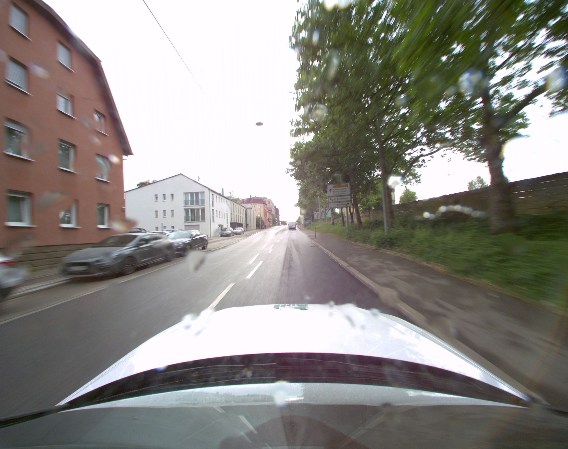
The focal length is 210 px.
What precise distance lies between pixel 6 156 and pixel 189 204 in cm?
2790

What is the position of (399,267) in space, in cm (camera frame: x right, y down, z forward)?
(340, 133, 645)

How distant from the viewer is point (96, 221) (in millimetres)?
12589

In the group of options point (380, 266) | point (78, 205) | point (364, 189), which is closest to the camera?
point (380, 266)

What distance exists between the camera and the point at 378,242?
10.7 metres

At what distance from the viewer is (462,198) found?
12.2 meters

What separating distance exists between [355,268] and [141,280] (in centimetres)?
641

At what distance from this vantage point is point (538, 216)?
7.80 m

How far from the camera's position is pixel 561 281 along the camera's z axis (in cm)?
342

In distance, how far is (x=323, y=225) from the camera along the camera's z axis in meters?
35.5

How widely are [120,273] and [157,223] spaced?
33.1 metres

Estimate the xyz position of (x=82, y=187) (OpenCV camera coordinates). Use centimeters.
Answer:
(-1153, -195, 1194)

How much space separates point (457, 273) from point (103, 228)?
1747cm

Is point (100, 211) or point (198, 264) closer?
point (198, 264)

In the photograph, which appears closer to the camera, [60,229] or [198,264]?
[198,264]

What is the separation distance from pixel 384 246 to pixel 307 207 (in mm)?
44665

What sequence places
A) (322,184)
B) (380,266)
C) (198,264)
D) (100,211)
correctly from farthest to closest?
1. (322,184)
2. (100,211)
3. (198,264)
4. (380,266)

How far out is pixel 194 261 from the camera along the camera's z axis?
9.50 meters

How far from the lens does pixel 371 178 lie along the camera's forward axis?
2420 centimetres

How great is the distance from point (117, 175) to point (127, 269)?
10.5 m

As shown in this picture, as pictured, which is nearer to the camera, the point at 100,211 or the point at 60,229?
the point at 60,229

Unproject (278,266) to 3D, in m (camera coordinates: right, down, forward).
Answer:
(-0.34, 1.57, 7.76)

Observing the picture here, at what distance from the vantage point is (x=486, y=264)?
484cm
